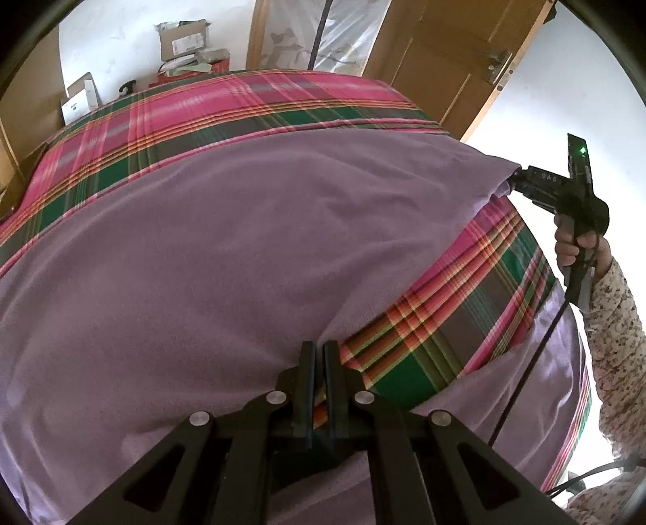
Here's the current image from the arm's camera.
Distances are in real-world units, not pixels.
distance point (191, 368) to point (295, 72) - 460mm.
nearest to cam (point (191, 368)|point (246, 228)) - Point (191, 368).
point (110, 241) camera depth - 120mm.
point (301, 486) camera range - 90mm.
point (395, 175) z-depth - 212mm.
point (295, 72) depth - 314mm.
